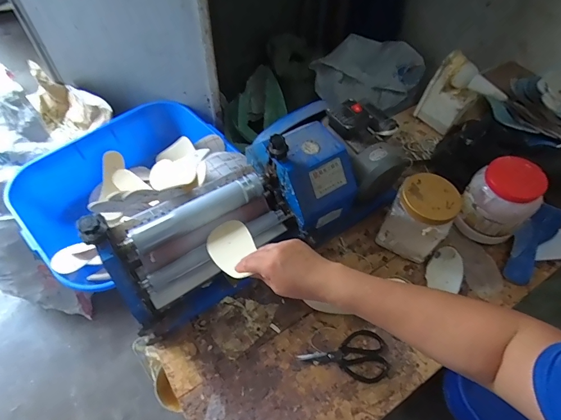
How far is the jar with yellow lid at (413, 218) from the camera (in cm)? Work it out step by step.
Endpoints: (441, 176), (401, 256)
Physical span: about 19.8 cm
Span in pixels = sqrt((441 - 401)^2 + (256 - 176)^2) = 89 px
Focal length: about 360 px
Distance from the camera = focal length * physical span / span in pixels = 360 * 19.8 / 89 = 80.1 cm
